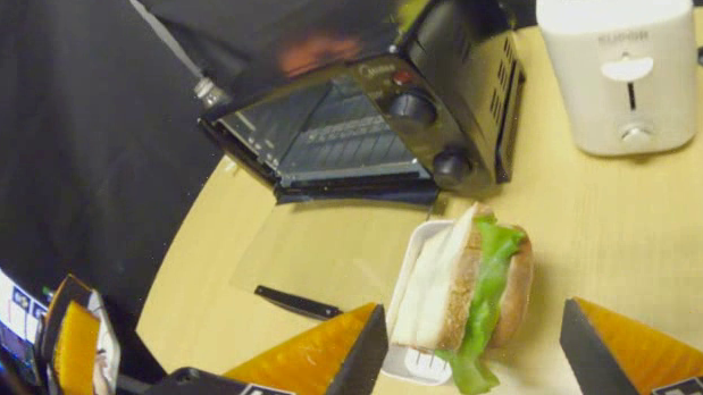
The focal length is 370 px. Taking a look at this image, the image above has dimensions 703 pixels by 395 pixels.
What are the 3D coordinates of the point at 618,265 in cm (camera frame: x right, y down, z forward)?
(19.5, 6.5, 21.9)

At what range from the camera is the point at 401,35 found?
220 millimetres

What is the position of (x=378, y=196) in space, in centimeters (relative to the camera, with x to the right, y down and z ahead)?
(2.9, -0.1, 39.5)

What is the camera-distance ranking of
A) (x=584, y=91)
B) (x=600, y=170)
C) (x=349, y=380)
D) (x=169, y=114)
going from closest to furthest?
1. (x=349, y=380)
2. (x=584, y=91)
3. (x=600, y=170)
4. (x=169, y=114)

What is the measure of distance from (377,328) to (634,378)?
97 millimetres

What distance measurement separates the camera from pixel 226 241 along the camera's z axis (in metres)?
0.637

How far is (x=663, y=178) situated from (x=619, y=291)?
0.402 ft

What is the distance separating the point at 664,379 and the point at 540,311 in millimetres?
200

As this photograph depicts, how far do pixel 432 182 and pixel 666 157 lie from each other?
0.232 meters

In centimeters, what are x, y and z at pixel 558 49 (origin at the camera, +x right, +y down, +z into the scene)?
(14.4, -12.3, 21.4)

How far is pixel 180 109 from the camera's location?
1.008 meters

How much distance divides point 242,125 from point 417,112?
0.314 meters

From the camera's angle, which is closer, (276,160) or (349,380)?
(349,380)

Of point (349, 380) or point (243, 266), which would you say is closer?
point (349, 380)

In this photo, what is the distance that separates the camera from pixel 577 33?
0.191m

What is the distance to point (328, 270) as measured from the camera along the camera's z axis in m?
0.413

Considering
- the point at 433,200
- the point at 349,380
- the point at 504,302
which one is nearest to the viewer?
the point at 349,380

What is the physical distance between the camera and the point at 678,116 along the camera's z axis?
195mm

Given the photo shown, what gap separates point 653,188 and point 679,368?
24.4 cm

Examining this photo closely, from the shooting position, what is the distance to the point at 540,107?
14.44 inches

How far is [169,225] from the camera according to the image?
1.286 meters

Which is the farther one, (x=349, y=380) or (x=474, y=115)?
(x=474, y=115)

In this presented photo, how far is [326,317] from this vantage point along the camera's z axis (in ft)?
1.063
